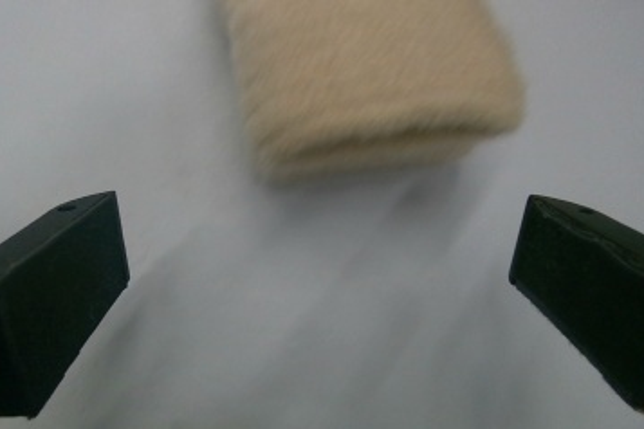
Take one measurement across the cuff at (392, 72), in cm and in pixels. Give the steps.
True span ~ 7.7 cm
Edge pixels: (239, 92), (511, 57)
Apparent span = sqrt((511 - 239)**2 + (92 - 57)**2) = 274 px
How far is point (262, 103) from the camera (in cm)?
10.1
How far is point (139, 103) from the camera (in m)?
0.137
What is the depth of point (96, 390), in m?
0.100
